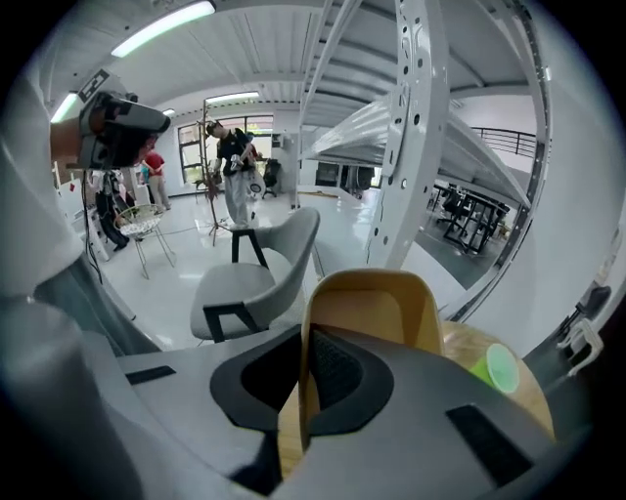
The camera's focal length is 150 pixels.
* **closest to lens, point (365,292) or point (448,237):** point (365,292)
* **closest to lens, point (228,238) or point (262,238):** point (262,238)
* **closest to lens, point (288,242) or point (191,250):** point (288,242)
* **camera range to point (201,313):** 47 centimetres
* **estimated 3D distance, point (228,238) to point (262,238):** 144 centimetres
* **direct distance point (191,250)–point (365,292):** 216 centimetres
* **distance point (201,313) to point (288,242):** 46 centimetres
